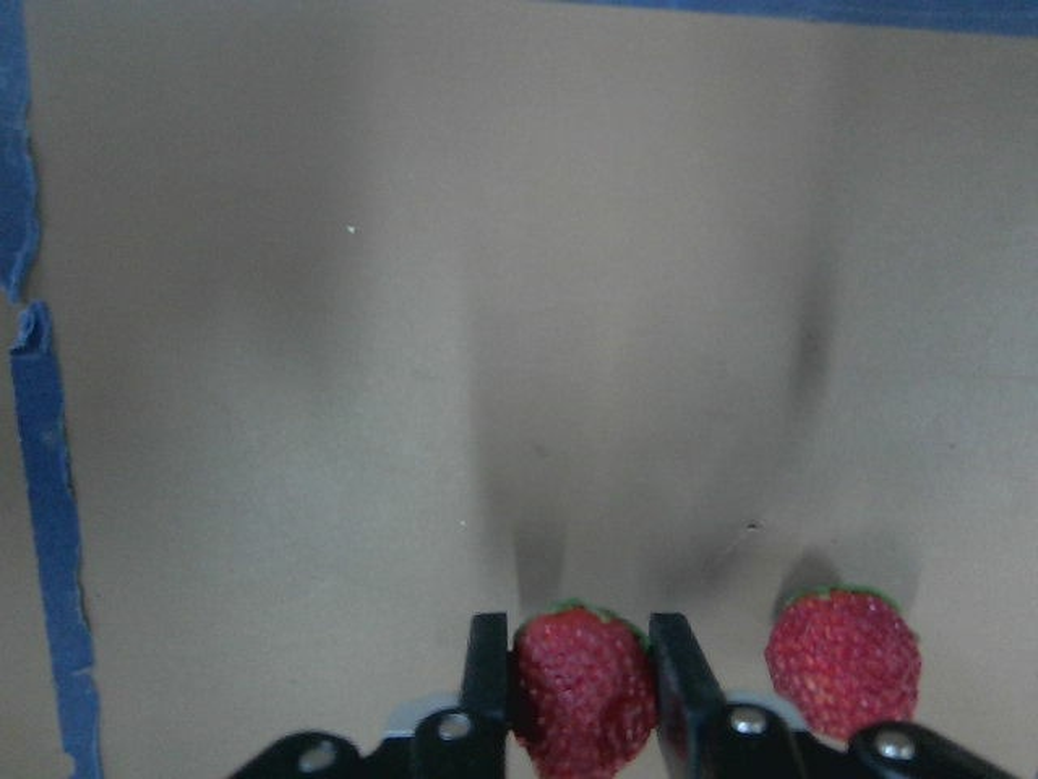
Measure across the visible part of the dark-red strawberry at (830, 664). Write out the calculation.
True span: about 3.0 cm
Opposite edges: (774, 683), (914, 636)
Apparent span = sqrt((914 - 774)^2 + (683 - 636)^2) = 148 px
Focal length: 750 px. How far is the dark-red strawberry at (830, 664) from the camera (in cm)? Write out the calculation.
Distance from the camera = focal length * true span / apparent span = 750 * 3.0 / 148 = 15.2 cm
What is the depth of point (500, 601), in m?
0.171
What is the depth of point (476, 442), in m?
0.160
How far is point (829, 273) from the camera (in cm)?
15.4
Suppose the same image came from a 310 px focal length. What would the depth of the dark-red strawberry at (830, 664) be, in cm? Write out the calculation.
Distance from the camera = focal length * true span / apparent span = 310 * 3.0 / 148 = 6.3 cm
